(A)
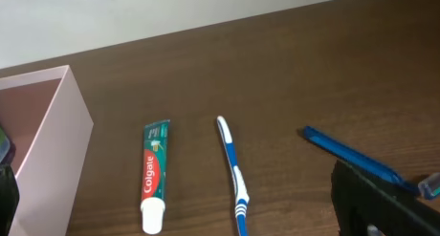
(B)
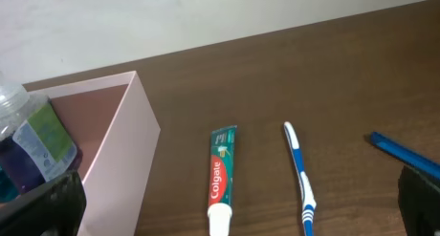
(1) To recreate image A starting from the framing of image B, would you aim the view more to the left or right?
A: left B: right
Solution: B: right
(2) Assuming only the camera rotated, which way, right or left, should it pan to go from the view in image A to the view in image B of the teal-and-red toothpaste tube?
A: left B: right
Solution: A: left
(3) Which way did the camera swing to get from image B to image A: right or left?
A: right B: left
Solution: A: right
